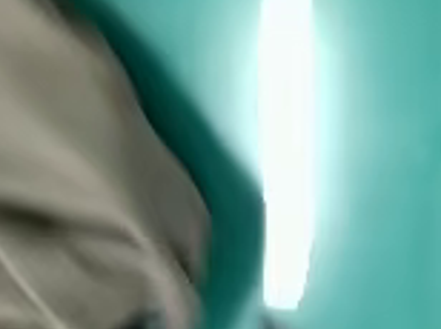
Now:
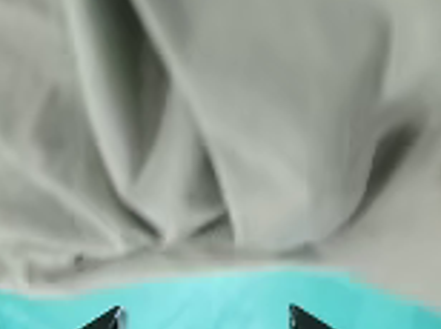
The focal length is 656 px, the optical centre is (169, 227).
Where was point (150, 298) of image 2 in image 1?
hidden
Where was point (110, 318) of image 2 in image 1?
on the gripper
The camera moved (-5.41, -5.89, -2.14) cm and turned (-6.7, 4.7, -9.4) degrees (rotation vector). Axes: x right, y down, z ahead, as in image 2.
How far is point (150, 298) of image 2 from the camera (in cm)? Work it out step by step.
In image 1: hidden, so can't triangulate
Depth: about 37.3 cm
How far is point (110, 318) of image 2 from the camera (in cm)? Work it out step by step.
In image 1: it moves with the camera, so can't triangulate
Depth: about 15.7 cm
